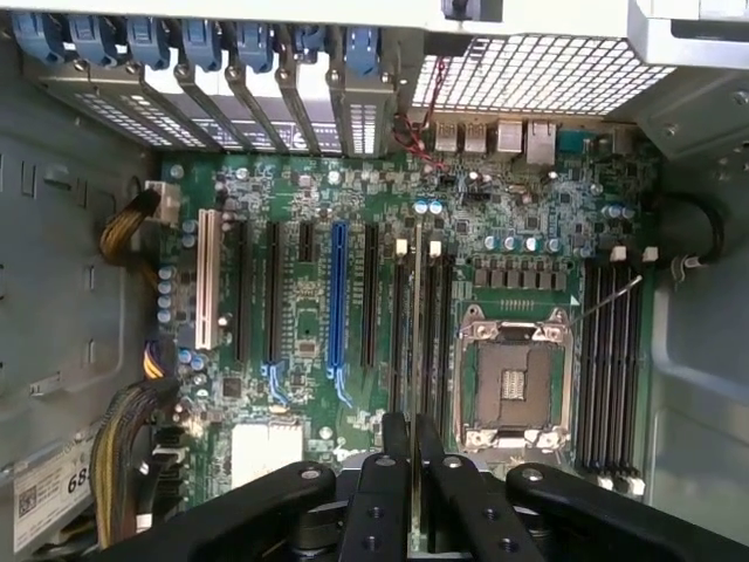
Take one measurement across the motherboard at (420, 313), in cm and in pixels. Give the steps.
Real size ≈ 28.1 cm
Opposite edges: (159, 330), (594, 302)
Size in pixels = sqrt((594 - 159)^2 + (330 - 302)^2) = 436 px
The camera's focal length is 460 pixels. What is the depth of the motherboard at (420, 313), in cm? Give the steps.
Depth = focal length * real size / size in pixels = 460 * 28.1 / 436 = 29.6 cm
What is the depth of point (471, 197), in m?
0.29
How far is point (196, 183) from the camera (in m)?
0.29
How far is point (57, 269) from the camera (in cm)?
21.0
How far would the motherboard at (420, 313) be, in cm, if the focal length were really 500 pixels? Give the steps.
Depth = focal length * real size / size in pixels = 500 * 28.1 / 436 = 32.2 cm
